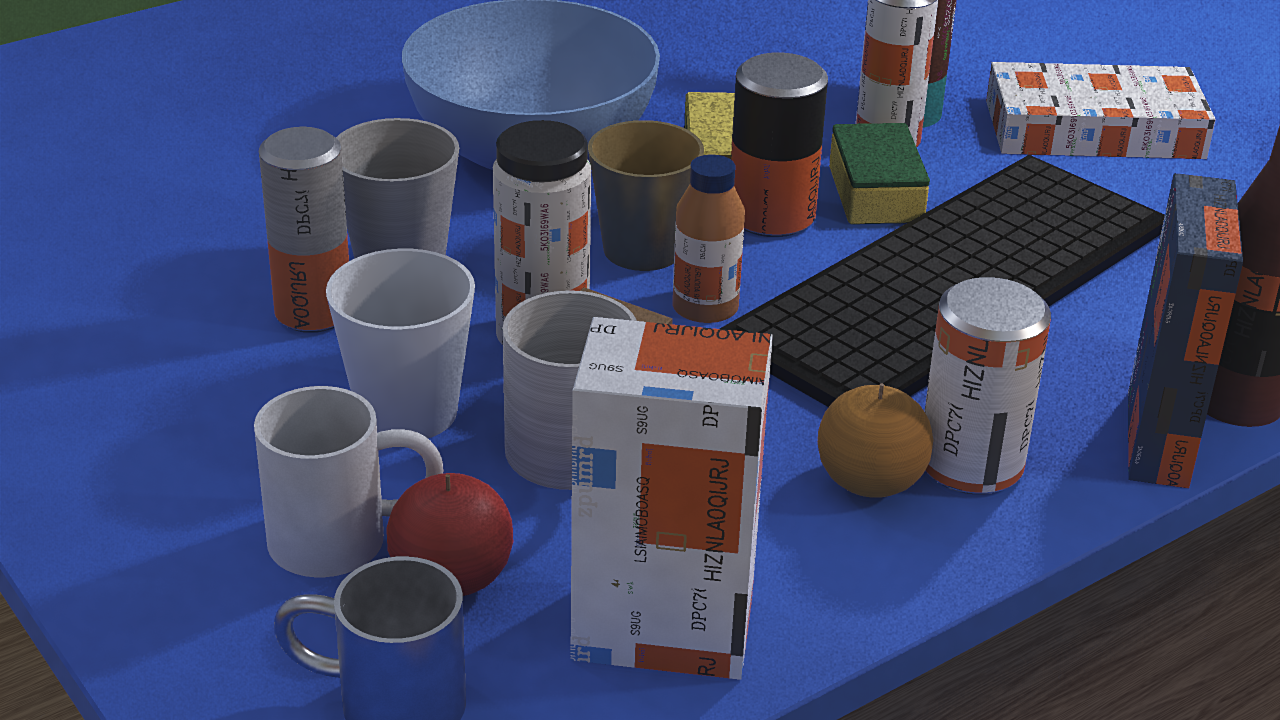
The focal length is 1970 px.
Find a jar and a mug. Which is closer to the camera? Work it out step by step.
Jar: at (540, 213), depth ≈ 124.7 cm
Mug: at (326, 490), depth ≈ 110.1 cm
Depths: 110.1 < 124.7
Closer: mug
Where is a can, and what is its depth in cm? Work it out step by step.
Location: (778, 141)
Opposite edges: (767, 236), (784, 53)
Size in the image = √((784 - 767)² + (236 - 53)²) = 184 px
Real size ≈ 13.4 cm
Distance from the camera = focal length · real size / size in the image = 1970 · 13.4 / 184 = 143.5 cm
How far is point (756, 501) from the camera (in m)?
1.030
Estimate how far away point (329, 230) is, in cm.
129.6
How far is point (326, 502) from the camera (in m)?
1.106
